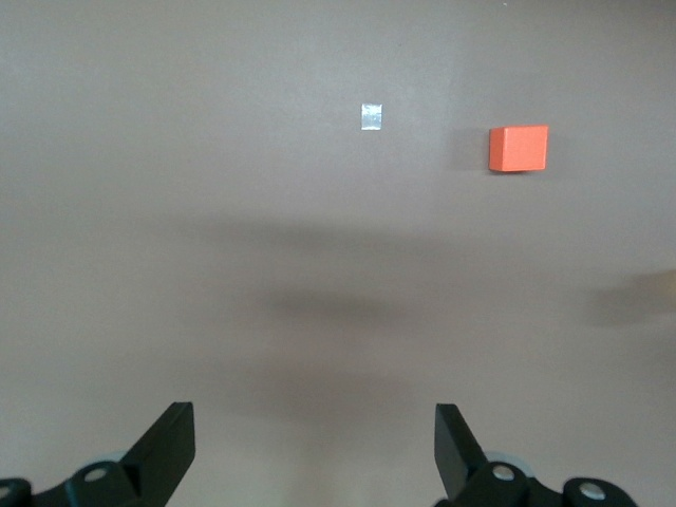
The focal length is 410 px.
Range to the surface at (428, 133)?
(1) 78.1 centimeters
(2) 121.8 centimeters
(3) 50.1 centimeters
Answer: 3
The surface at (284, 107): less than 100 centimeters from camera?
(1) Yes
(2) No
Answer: 1
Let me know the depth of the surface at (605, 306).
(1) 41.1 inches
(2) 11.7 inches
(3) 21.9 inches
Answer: 3
